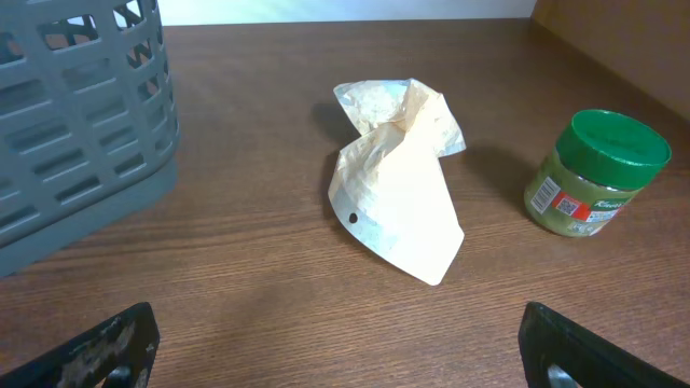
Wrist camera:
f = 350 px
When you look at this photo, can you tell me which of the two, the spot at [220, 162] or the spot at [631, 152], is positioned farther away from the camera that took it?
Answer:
The spot at [220, 162].
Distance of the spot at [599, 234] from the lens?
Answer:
29.9 centimeters.
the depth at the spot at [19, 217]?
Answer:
21.0 centimeters.
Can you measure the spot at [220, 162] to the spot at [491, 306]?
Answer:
25.7 centimeters.
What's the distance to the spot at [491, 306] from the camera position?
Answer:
24.5 centimeters.
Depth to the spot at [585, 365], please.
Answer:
6.9 centimeters.
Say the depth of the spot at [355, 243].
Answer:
27.4 centimeters.
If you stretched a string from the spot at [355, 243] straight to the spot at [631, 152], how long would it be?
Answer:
20.6 centimeters.
